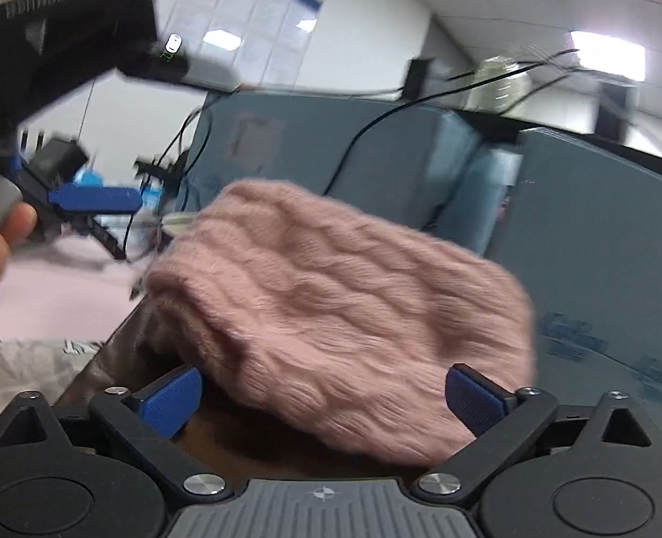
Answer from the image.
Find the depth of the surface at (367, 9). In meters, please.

2.45 m

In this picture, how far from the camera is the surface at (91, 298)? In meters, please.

0.36 m

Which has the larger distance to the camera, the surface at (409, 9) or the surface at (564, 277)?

the surface at (409, 9)

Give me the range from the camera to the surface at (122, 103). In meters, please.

1.67 m

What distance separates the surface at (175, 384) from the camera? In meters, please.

0.11 m

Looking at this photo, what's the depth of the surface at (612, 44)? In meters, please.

2.06 m

